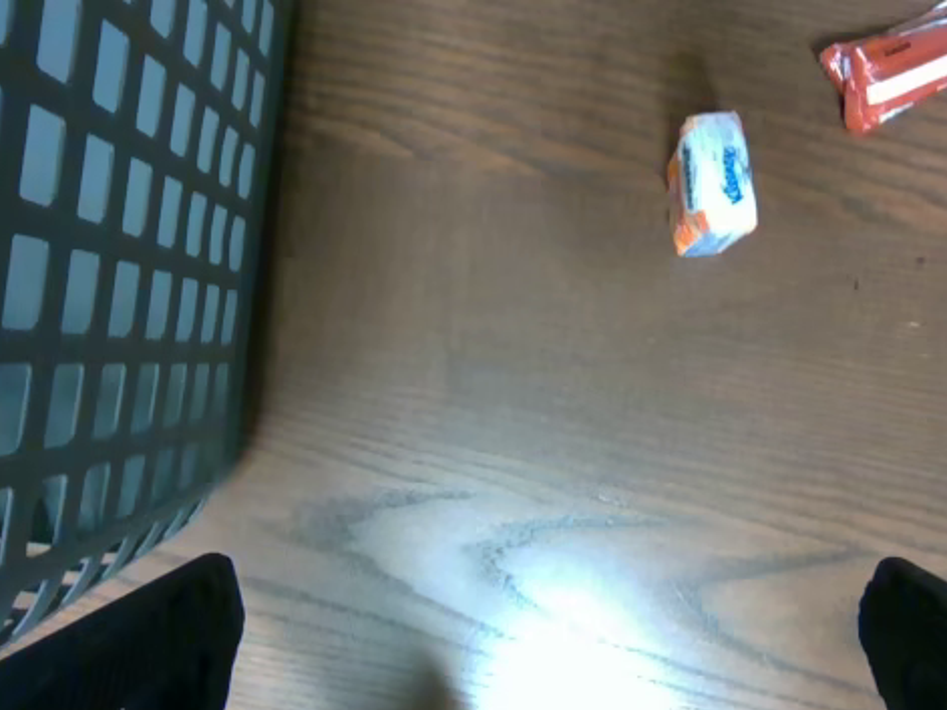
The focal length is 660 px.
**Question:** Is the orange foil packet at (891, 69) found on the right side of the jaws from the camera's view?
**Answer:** yes

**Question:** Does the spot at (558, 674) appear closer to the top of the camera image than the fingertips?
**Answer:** no

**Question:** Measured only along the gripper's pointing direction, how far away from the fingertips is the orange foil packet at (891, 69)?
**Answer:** approx. 0.303 m

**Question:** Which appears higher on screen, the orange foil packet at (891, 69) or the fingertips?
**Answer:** the orange foil packet at (891, 69)

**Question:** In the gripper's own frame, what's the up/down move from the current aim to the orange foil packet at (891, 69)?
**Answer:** up 0.061 m

